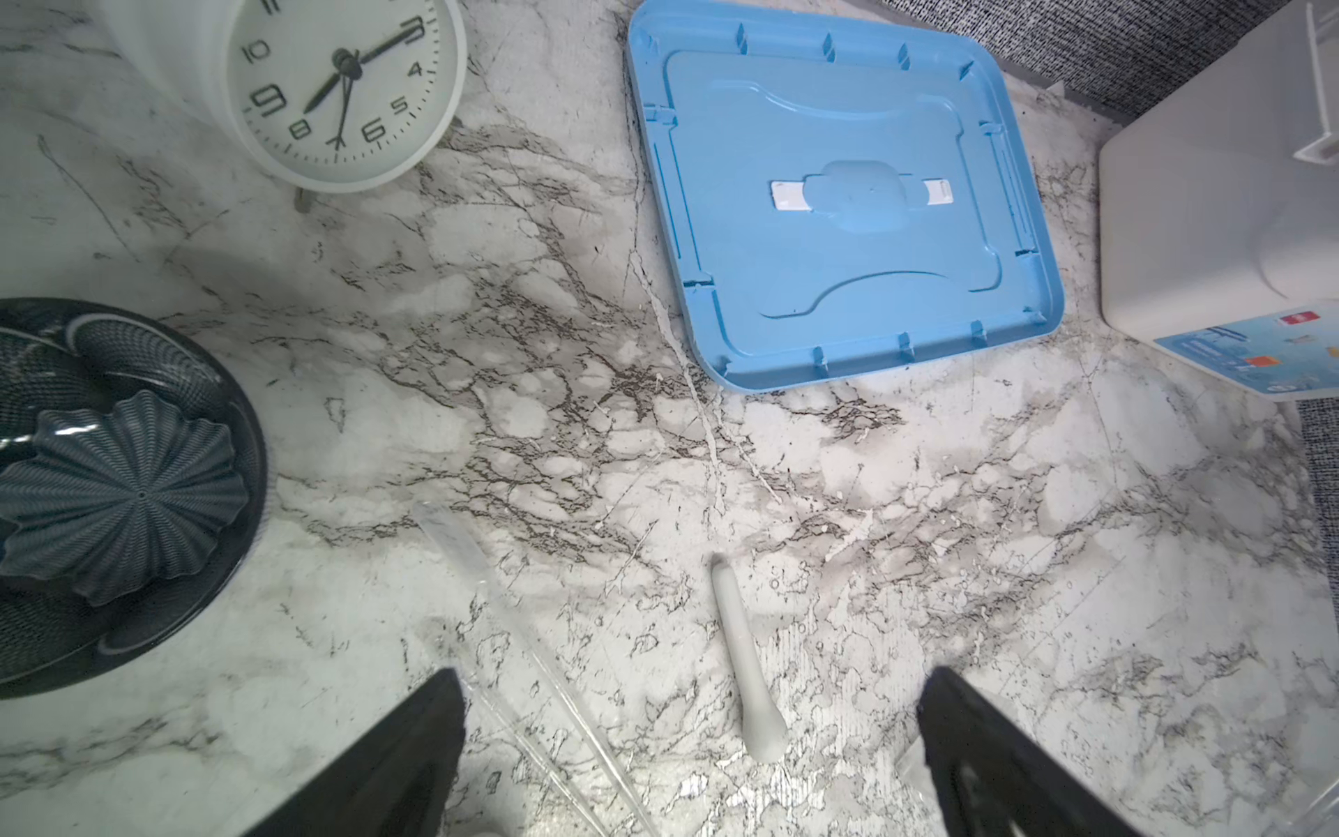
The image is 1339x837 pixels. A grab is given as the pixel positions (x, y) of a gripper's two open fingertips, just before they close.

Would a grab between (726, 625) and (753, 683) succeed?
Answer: No

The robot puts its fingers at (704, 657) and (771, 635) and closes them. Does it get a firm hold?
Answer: Yes

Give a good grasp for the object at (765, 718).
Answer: [[716, 674], [763, 634]]

